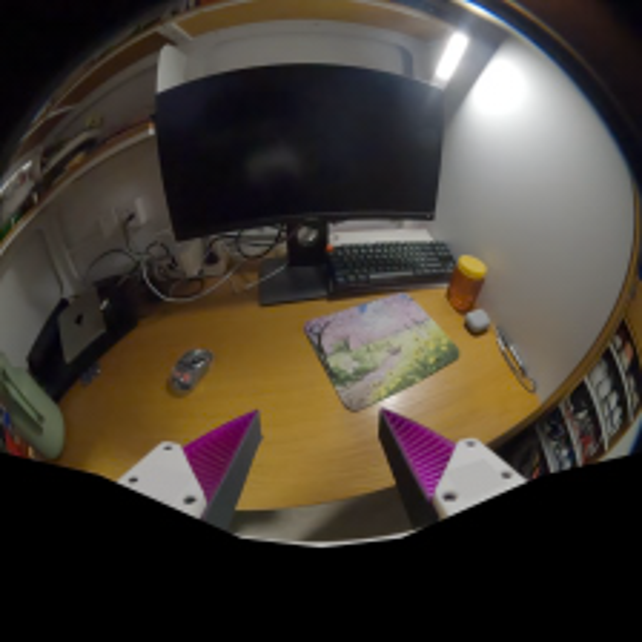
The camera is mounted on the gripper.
The depth at the orange cup located at 468,282 is forty-nine centimetres.
The range from the camera to the point at 319,454 is thirty-four centimetres.
The mouse mat located at 382,351 is at a depth of forty-seven centimetres.
Between the keyboard located at 391,265 and the wooden desk located at 259,388, the one lying at greater depth is the keyboard.
